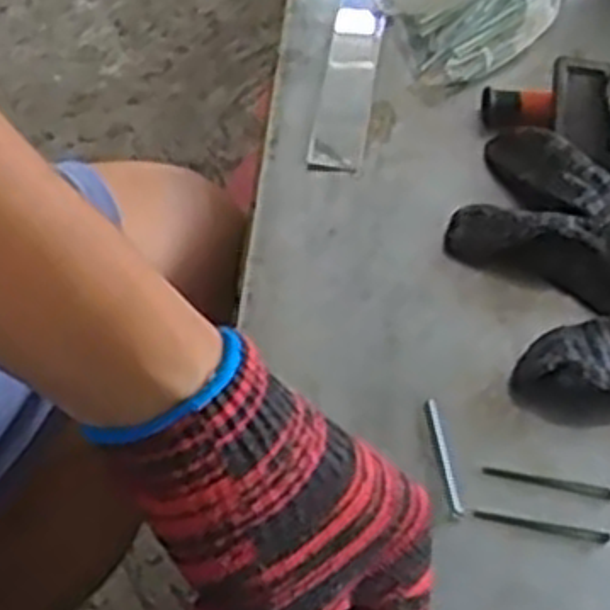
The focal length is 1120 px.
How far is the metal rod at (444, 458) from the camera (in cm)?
44.3
